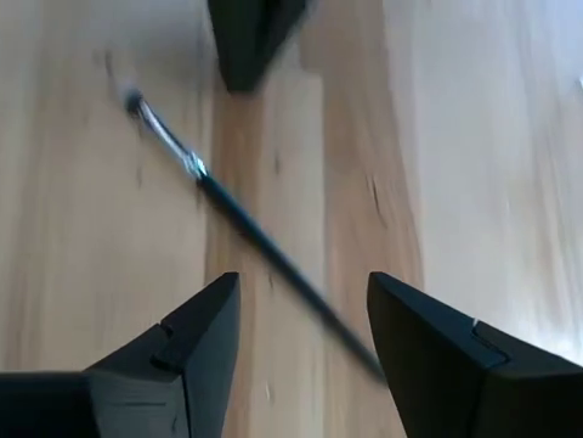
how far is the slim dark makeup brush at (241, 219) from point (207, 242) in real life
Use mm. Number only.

14

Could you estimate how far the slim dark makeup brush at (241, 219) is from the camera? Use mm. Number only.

138

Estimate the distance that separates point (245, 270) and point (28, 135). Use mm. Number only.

82

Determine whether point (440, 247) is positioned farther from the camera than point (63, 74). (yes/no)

Yes.

